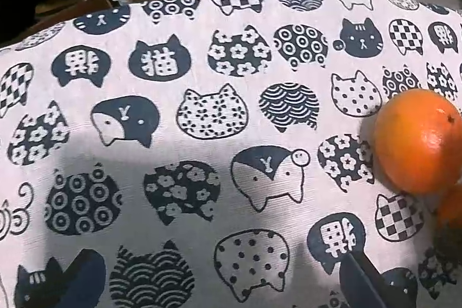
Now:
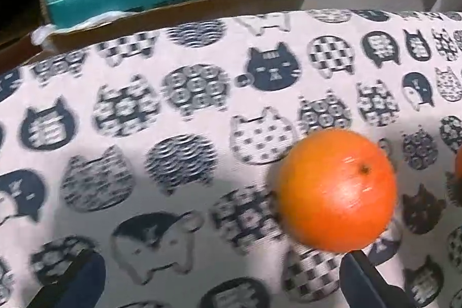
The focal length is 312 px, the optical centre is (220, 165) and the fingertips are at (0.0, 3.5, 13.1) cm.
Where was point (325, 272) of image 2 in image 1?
[407, 216]
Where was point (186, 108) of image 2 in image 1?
[293, 60]
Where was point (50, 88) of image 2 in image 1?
[161, 25]
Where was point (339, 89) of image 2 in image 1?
[413, 65]
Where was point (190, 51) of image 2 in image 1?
[295, 12]
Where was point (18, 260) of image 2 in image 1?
[127, 181]
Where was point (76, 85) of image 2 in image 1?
[189, 27]
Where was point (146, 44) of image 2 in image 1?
[255, 1]
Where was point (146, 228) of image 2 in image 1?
[262, 159]
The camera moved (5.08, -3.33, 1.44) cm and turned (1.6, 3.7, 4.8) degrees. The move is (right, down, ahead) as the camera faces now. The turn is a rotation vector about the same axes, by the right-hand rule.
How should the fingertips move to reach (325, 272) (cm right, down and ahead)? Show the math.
Match in image 1: (407, 216)
Lens distortion: large, but it has little effect on this depth
Corrected for the turn = (407, 216) rotated by (-1.6, -3.7, -4.8) degrees = (385, 208)
Shift in y = 208 - 272 = -64 px
Pixels from centre = 208 - 165 = 43 px
Depth = (focal length * move down - pixels from centre * move ahead) / shift = (312 * (-3.33) - 43 * 1.44) / (-64) = (-1038.96 - 61.92) / (-64) = -1100.88 / (-64) = 17.2 cm
Right of the camera ≈ 6.3 cm
Down from the camera ≈ 6.4 cm
Offset = (right, down, depth) - fingertips = (6.3, 6.4, 17.2) - (0.0, 3.5, 13.1) = (6.3, 2.9, 4.1) cm
Between the fingers? no
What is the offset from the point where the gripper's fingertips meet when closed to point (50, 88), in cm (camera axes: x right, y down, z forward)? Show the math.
Match in image 1: (161, 25)
Lens distortion: too large to triangulate
Depth by eye ≈ 17.3 cm
Right of the camera ≈ -10.9 cm
Down from the camera ≈ -4.9 cm
Offset = (right, down, depth) - fingertips = (-10.9, -4.9, 17.3) - (0.0, 3.5, 13.1) = (-10.9, -8.4, 4.2) cm
Between the fingers? no
